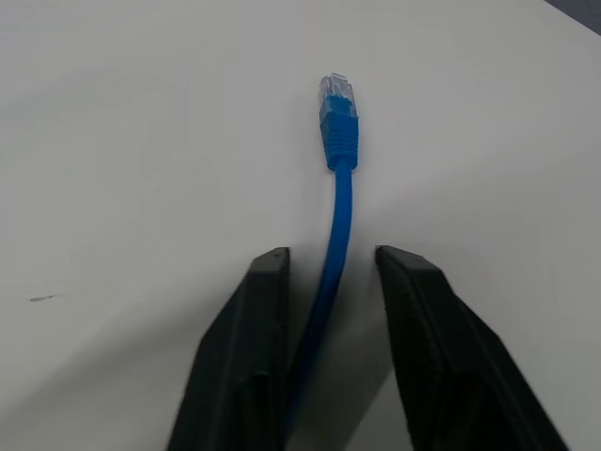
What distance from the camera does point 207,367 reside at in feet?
0.206

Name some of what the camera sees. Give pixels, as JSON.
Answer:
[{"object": "blue cable", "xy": [338, 198]}]

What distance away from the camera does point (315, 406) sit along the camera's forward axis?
0.084 metres

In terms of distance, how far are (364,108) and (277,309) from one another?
0.086m

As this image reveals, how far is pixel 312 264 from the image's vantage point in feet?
0.324

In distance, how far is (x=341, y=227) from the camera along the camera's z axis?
97 mm

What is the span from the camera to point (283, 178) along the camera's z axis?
112 millimetres

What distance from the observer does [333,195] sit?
110mm

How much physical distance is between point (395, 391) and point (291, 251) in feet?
0.139

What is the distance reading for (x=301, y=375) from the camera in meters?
0.084

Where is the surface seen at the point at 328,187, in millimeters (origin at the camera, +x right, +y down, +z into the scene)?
(9, -12, 112)

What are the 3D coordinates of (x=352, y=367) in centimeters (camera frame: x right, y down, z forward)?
(1.3, 3.3, 8.8)

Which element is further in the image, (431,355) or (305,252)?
(305,252)

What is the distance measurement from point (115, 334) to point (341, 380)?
0.055m

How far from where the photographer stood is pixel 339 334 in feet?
0.300

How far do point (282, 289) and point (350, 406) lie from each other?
0.033m

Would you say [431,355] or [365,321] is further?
[365,321]
